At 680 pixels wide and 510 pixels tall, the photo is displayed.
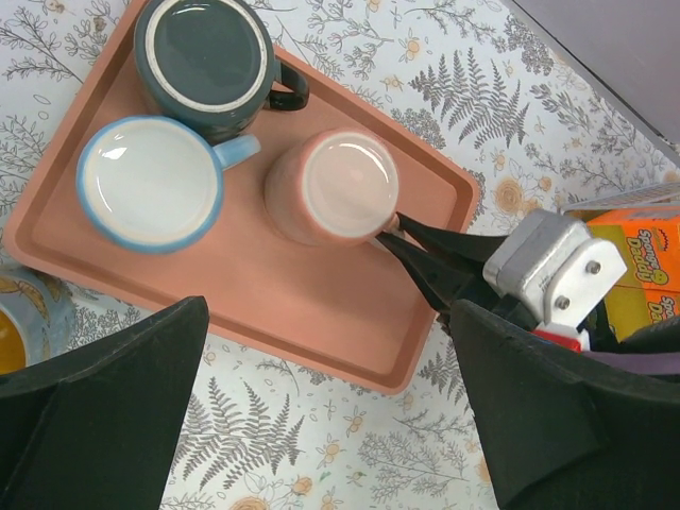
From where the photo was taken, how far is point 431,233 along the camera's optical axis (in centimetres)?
29.5

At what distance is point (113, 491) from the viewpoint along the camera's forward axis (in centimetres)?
8.8

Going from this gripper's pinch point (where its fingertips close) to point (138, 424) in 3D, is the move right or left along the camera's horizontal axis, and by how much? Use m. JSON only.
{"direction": "left", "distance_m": 0.045}

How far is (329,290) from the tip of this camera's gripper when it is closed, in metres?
0.232

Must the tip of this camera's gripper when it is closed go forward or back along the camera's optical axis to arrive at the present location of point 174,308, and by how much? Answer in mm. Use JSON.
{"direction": "back", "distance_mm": 21}

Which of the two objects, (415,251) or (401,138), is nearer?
(415,251)

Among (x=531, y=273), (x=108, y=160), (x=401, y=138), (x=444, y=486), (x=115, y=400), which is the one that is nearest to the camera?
(x=115, y=400)

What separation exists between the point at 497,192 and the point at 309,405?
305 millimetres

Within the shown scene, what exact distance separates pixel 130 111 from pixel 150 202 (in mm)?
119

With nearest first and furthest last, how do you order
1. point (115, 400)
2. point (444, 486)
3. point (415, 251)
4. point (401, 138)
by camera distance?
1. point (115, 400)
2. point (415, 251)
3. point (401, 138)
4. point (444, 486)

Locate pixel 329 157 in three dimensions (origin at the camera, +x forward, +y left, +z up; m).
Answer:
(0.278, 0.001, 0.067)

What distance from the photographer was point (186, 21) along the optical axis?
24.3 centimetres

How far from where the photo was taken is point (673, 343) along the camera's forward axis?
195 millimetres

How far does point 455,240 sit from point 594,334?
9.8 centimetres

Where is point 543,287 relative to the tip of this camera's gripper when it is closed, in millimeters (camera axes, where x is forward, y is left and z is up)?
(36, -96, 5)

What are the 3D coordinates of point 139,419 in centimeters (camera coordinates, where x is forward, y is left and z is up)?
(10.0, 4.6, -3.9)

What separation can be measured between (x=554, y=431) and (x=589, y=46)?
22.26 inches

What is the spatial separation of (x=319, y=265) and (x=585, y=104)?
15.69 inches

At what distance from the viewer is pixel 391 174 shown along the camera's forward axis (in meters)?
0.295

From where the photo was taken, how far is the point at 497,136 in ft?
1.505

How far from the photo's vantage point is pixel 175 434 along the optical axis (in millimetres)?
123

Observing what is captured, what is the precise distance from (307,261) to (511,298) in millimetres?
207

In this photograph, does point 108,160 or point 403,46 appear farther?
point 403,46

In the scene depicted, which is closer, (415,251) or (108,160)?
(108,160)

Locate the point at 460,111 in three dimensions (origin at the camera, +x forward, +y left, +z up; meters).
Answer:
(0.439, -0.136, 0.156)

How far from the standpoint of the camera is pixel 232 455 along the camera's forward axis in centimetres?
37.5

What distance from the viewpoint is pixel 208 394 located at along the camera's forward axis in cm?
36.4
